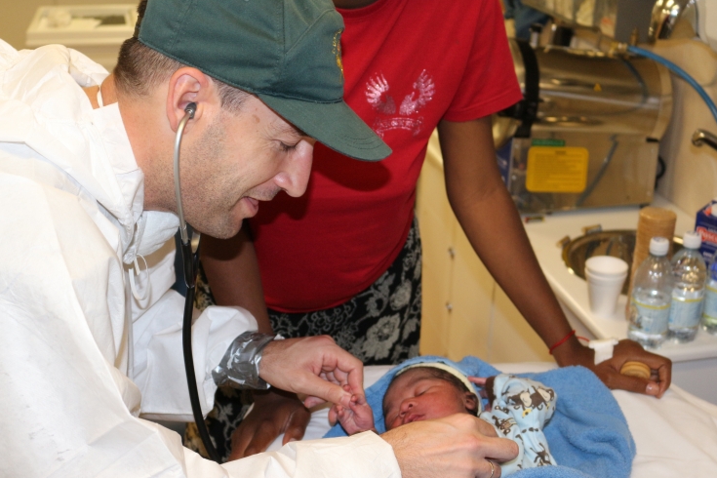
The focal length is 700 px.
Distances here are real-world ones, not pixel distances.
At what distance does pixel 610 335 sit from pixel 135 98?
117 cm

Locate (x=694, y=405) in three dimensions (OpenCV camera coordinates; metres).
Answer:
(0.69, 0.34, 1.43)

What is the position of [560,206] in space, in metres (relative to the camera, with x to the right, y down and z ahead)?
(0.64, -0.10, 2.20)

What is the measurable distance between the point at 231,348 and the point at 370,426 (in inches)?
12.0

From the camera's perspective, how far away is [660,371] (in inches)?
57.1

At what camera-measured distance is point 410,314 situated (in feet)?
5.87

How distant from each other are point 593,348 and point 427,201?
4.65ft

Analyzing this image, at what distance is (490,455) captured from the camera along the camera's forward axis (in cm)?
108

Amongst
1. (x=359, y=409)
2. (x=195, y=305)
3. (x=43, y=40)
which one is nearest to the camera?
(x=359, y=409)

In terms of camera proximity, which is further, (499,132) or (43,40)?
(43,40)

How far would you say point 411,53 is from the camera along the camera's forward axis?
139 centimetres

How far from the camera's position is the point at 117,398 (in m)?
0.85

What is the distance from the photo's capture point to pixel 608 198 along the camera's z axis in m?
2.22

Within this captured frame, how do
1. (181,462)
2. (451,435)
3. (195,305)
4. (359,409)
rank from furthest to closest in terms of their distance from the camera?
(195,305) > (359,409) > (451,435) > (181,462)

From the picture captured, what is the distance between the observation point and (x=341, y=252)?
1525 mm

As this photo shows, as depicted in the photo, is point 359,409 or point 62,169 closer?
point 62,169

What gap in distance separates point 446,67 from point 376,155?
458mm

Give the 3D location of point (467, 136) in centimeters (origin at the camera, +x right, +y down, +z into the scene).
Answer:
(24, -22, 152)

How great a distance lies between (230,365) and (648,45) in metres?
1.73

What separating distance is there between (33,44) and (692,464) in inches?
118

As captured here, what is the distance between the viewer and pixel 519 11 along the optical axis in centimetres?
277

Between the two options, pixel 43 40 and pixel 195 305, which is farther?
pixel 43 40

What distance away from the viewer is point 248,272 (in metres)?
1.46
